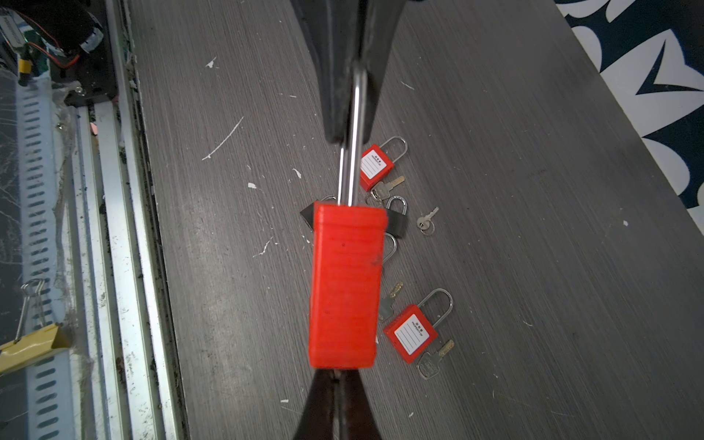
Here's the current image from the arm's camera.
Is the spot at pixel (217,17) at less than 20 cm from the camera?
no

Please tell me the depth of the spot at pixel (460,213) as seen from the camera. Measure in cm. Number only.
33.2

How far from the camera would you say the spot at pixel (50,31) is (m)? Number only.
0.300

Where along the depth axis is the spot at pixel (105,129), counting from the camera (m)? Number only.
0.323

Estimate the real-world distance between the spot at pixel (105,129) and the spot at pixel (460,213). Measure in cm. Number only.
48.1

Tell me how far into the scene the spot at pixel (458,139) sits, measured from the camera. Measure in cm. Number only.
36.1

